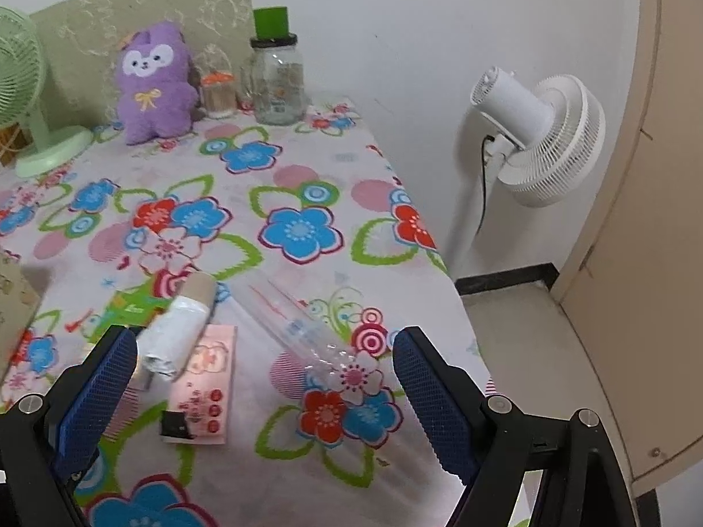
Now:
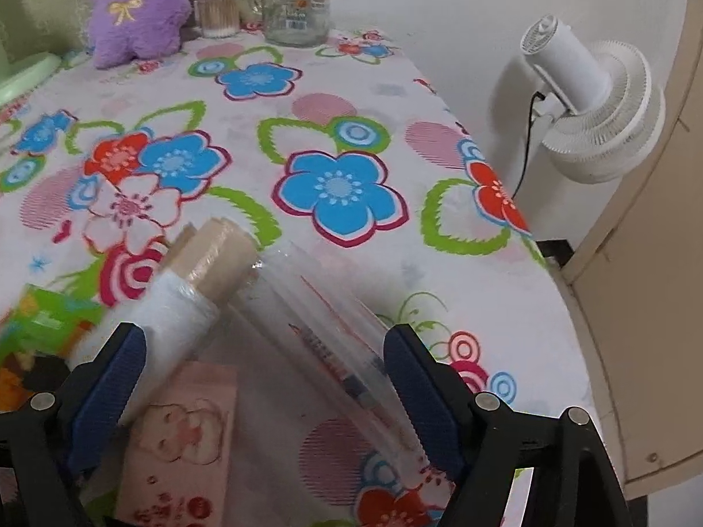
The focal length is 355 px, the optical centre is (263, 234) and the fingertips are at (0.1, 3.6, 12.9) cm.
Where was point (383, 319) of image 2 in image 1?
[319, 302]
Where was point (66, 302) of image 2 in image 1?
[144, 298]
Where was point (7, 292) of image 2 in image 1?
[87, 299]
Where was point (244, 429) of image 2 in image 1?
[239, 358]
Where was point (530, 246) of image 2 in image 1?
[432, 257]
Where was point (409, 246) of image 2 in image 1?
[341, 262]
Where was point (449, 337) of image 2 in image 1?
[361, 310]
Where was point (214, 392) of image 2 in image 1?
[222, 338]
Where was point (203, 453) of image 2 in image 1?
[217, 366]
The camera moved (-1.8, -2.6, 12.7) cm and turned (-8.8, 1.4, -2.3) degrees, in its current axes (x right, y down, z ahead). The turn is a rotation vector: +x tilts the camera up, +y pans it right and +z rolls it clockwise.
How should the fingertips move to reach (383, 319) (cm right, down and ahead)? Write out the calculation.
In image 1: (319, 302)
Lens distortion: too large to triangulate
Depth by eye ≈ 15.2 cm
Right of the camera ≈ 5.5 cm
Down from the camera ≈ 3.9 cm
Offset = (right, down, depth) − fingertips = (5.5, 3.9, 15.2) − (0.1, 3.6, 12.9) = (5.4, 0.3, 2.3) cm
Would the fingertips close on that exact spot? no
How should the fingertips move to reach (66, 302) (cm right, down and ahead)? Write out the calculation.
In image 1: (144, 298)
Lens distortion: large, but it has little effect on this depth
With the camera's turn undone = (144, 298) rotated by (8.8, -1.4, 2.3) degrees = (135, 238)
Shift in x = 135 − 66 = 69 px
Pixels from centre = 135 − 263 = -128 px
Depth = (focal length × move right − pixels from centre × move ahead) / shift = (355 × (-1.8) − (-128) × 12.7) / 69 = (-639 − (-1625.6)) / 69 = 986.6 / 69 = 14.3 cm
Right of the camera ≈ -9.1 cm
Down from the camera ≈ 3.2 cm
Offset = (right, down, depth) − fingertips = (-9.1, 3.2, 14.3) − (0.1, 3.6, 12.9) = (-9.2, -0.4, 1.4) cm
Would the fingertips close on that exact spot? no
